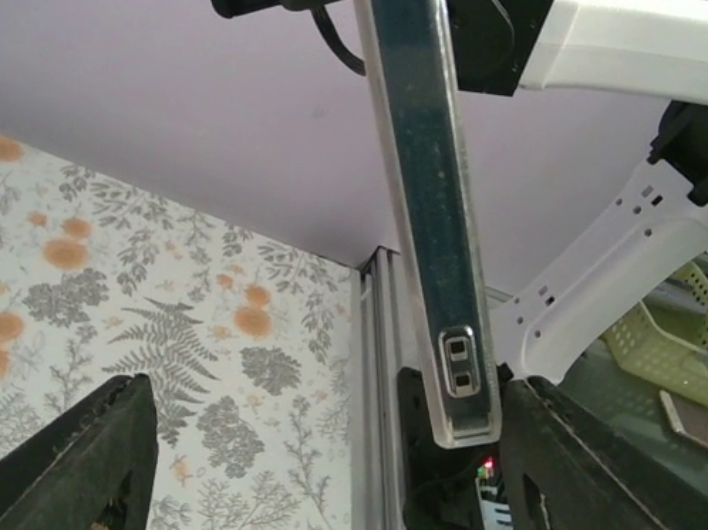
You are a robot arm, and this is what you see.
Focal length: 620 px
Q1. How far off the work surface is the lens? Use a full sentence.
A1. The lens's height over the work surface is 0.439 meters.

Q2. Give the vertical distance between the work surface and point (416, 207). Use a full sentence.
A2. Point (416, 207) is 0.400 meters above the work surface.

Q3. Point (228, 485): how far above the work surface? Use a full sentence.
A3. Point (228, 485) is 0.000 meters above the work surface.

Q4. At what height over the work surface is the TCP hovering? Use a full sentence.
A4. The fingertips are 0.367 meters off the work surface.

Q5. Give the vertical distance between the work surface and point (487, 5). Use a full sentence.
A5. Measured up from the work surface, point (487, 5) is at 0.402 meters.

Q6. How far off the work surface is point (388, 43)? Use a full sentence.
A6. Point (388, 43) is 0.419 meters above the work surface.

